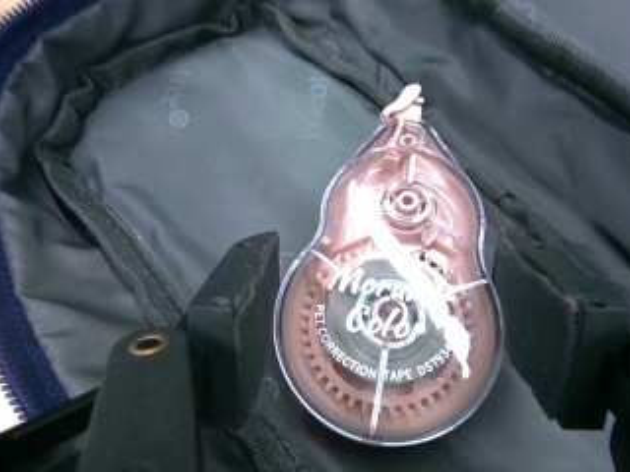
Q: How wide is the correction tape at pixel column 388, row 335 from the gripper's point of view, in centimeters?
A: A gripper closing on the correction tape at pixel column 388, row 335 needs an opening of about 4.1cm.
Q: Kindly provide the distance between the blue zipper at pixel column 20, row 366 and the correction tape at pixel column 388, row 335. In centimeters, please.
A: The real-world distance between the blue zipper at pixel column 20, row 366 and the correction tape at pixel column 388, row 335 is approximately 7.3cm.
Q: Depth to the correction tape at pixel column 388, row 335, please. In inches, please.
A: Along the camera's viewing axis, the correction tape at pixel column 388, row 335 is 2.9in out.
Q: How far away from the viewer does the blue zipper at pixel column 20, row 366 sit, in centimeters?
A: The distance between the lens and the blue zipper at pixel column 20, row 366 is 8.4cm.
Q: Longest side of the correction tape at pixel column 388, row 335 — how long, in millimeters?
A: The longest measurement of the correction tape at pixel column 388, row 335 is around 60mm.
